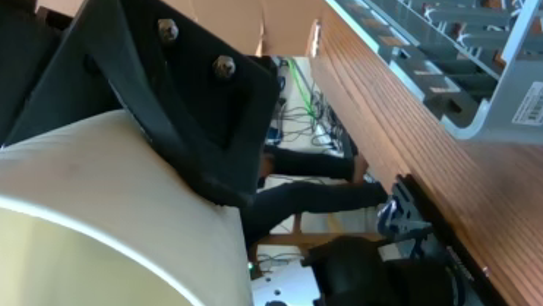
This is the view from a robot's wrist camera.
(1) When you look at this picture and think about how far things are from the camera, which would you say is nearer, the point at <157, 138> or the point at <161, 199>?
Solution: The point at <161, 199>.
(2) When you look at this picture and think about how far things are from the camera, which would you say is nearer, the point at <400, 150> or the point at <180, 254>?
Solution: The point at <180, 254>.
(3) When you look at this picture and think about how far things are from the camera, which would you say is nearer, the point at <148, 125> or the point at <277, 2>?
Solution: The point at <148, 125>.
